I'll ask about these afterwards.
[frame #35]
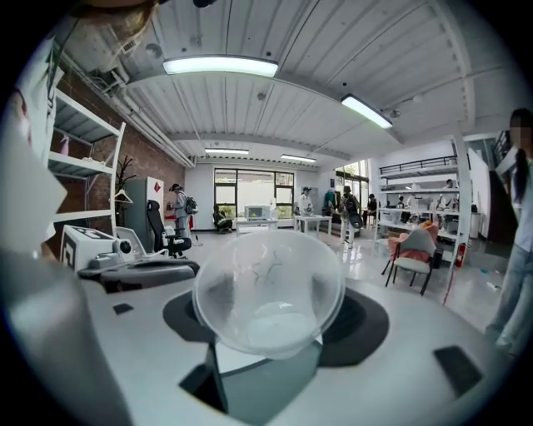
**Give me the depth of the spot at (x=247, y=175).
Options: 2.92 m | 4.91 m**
4.91 m

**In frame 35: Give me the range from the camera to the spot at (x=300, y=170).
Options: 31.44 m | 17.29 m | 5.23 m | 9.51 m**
5.23 m

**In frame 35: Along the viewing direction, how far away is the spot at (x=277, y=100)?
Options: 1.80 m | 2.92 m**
1.80 m

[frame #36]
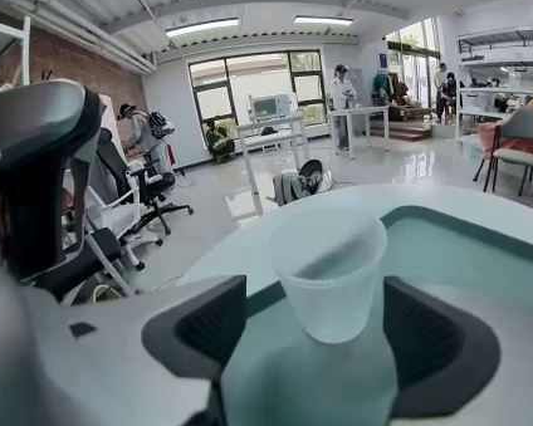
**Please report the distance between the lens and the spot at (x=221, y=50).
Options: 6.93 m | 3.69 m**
3.69 m

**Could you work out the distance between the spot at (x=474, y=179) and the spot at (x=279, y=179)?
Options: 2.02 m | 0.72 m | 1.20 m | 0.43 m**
2.02 m

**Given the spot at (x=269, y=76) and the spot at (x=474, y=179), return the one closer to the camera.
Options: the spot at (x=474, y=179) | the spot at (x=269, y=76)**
the spot at (x=474, y=179)

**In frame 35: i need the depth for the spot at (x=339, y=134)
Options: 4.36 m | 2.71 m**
2.71 m

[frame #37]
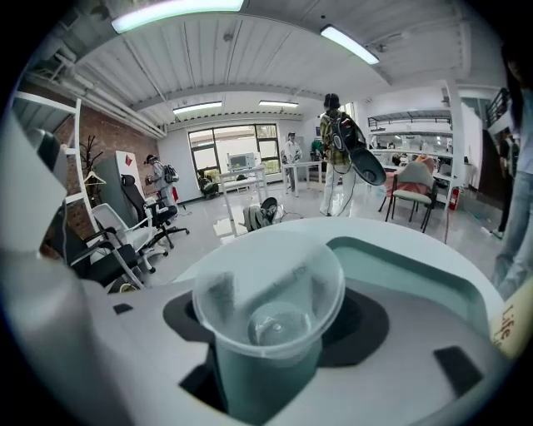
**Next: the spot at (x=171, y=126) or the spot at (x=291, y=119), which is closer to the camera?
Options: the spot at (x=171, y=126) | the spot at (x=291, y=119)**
the spot at (x=171, y=126)

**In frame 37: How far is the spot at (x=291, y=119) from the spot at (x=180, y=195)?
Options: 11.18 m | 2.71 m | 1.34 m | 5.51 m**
5.51 m

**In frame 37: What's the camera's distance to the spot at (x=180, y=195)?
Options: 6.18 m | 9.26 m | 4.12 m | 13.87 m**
4.12 m

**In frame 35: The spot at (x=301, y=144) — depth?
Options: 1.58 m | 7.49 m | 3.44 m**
3.44 m

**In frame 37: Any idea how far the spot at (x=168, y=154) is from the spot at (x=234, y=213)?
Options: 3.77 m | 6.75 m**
3.77 m

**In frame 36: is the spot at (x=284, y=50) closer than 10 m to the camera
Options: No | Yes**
Yes

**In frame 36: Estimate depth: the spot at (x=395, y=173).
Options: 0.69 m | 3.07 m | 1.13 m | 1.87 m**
1.87 m

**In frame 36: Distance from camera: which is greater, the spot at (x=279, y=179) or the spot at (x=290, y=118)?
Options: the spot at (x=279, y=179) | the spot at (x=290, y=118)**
the spot at (x=290, y=118)

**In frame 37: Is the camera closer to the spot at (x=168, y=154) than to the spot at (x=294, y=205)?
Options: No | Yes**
No

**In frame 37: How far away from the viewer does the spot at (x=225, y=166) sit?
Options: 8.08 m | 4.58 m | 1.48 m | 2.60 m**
4.58 m

